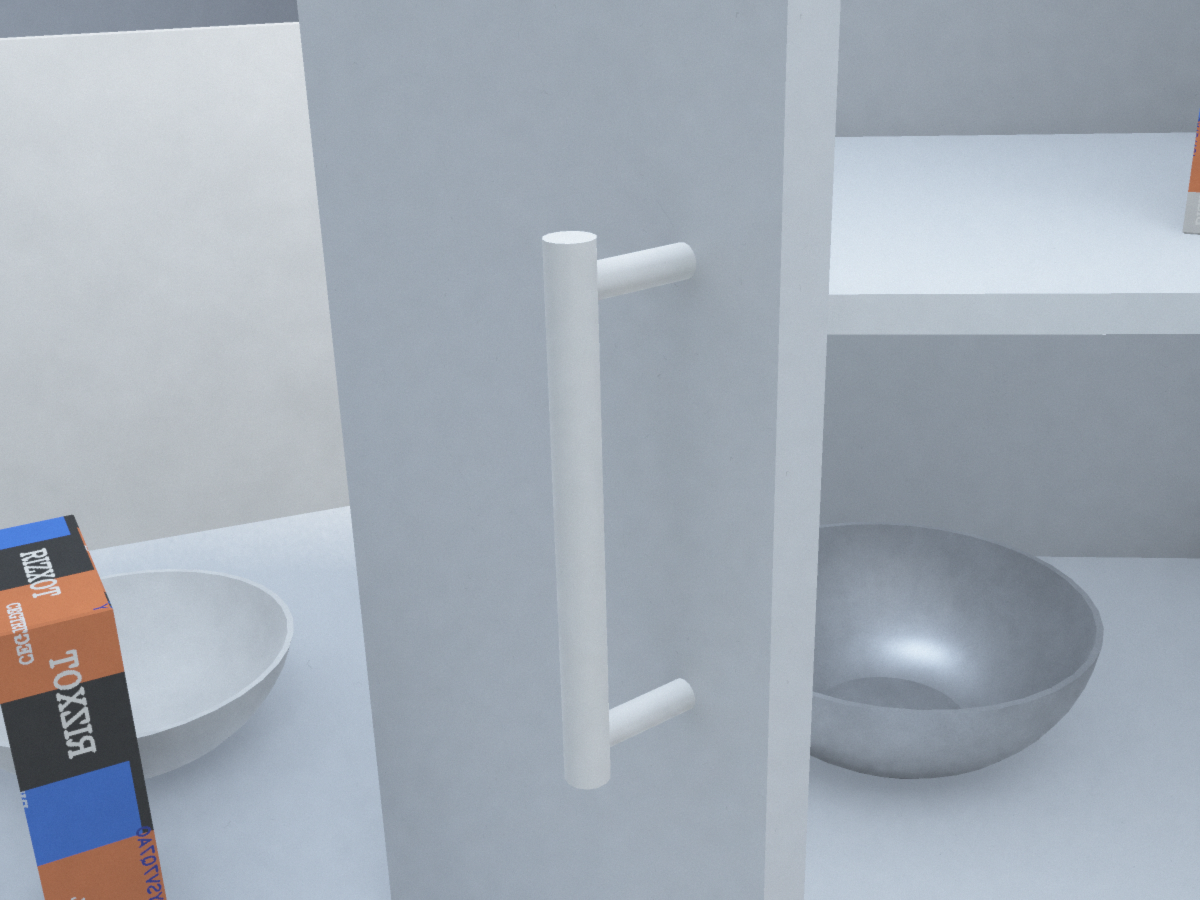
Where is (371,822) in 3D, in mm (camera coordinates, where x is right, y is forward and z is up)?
(-102, 600, -166)

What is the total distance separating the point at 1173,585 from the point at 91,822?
0.579 m

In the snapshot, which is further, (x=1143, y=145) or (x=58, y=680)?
(x=1143, y=145)

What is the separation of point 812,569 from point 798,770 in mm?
52

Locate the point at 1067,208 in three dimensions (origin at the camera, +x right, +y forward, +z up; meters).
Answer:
(0.187, 0.538, 0.097)

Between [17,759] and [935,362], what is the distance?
511 millimetres

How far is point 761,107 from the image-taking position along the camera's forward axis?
0.257 metres

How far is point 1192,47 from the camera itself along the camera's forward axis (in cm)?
68.0

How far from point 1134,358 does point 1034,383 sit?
55mm

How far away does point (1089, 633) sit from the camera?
59.9cm

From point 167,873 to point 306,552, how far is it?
0.304 metres

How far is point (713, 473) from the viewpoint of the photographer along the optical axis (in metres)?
0.297

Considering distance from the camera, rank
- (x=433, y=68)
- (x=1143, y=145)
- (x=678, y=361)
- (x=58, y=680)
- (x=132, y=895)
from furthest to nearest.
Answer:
(x=1143, y=145)
(x=132, y=895)
(x=58, y=680)
(x=433, y=68)
(x=678, y=361)

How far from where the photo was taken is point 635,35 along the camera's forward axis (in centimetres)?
28.1

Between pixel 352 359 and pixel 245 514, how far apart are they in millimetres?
756

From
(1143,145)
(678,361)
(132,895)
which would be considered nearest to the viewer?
(678,361)

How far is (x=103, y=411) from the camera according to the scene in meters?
1.073

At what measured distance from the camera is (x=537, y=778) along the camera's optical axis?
1.314 feet

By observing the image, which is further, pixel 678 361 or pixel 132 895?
pixel 132 895

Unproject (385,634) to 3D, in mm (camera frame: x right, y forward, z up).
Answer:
(-74, 464, -64)

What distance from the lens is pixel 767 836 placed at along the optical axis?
316mm

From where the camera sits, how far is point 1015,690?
2.081ft
